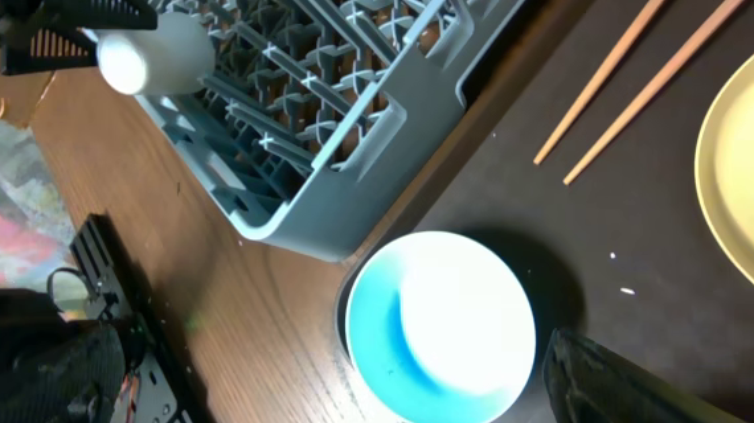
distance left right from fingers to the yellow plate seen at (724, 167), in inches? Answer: Right by 8.5 inches.
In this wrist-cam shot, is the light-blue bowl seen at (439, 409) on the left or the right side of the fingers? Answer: Right.
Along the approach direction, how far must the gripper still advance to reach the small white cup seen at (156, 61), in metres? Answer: 0.300 metres.
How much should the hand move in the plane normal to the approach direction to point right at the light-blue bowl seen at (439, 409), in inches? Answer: Right by 2.8 inches; down by 6.2 inches.
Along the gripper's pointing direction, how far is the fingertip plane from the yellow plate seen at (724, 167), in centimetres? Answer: 15.2 centimetres.
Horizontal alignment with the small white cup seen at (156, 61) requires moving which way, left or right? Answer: Left.
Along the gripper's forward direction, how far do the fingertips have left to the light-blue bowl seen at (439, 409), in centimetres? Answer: 12.2 centimetres.
